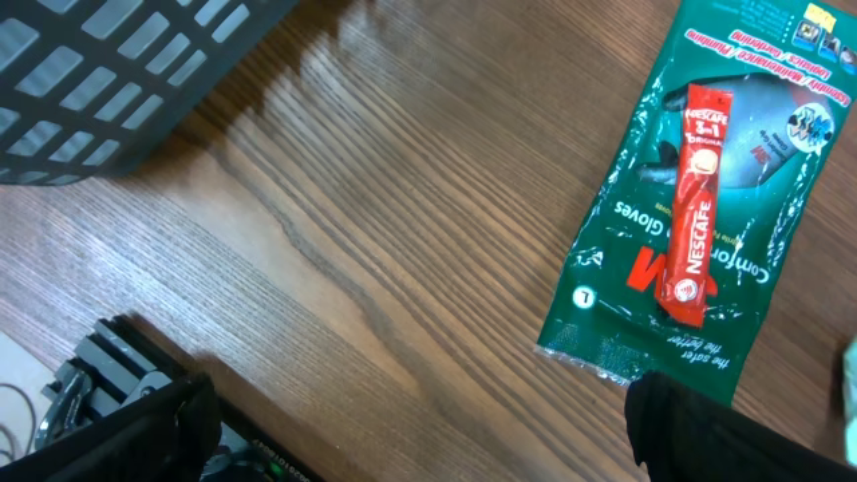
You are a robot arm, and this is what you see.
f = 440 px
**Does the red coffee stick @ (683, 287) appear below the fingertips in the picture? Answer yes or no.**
no

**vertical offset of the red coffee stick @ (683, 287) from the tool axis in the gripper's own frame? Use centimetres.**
8 down

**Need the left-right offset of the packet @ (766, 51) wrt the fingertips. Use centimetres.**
22 right

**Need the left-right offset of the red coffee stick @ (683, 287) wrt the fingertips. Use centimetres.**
16 right

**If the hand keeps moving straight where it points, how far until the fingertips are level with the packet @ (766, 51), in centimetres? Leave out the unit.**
24

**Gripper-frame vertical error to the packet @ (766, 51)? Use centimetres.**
6 up

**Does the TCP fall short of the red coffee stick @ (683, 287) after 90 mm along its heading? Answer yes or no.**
yes

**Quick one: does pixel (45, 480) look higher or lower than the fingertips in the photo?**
lower

